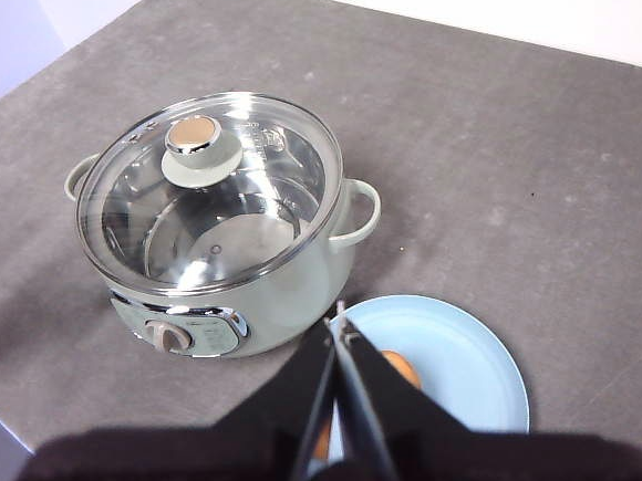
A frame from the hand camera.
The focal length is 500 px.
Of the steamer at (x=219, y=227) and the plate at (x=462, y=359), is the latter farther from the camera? no
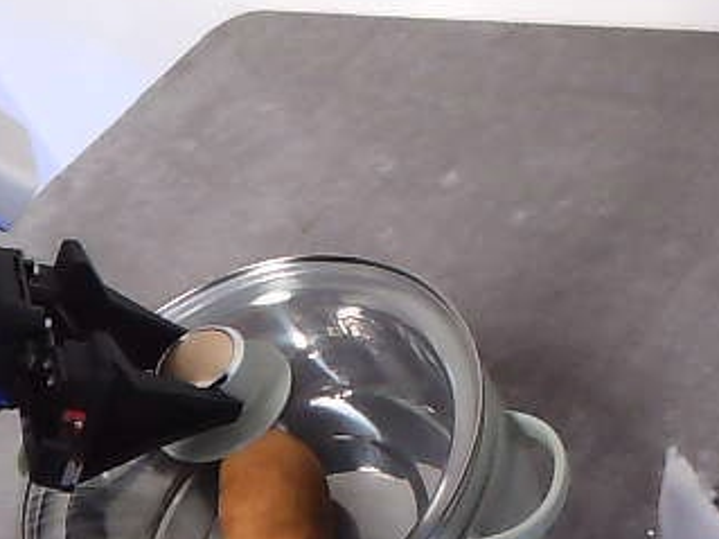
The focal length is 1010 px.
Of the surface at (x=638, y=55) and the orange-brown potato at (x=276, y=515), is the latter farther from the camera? no
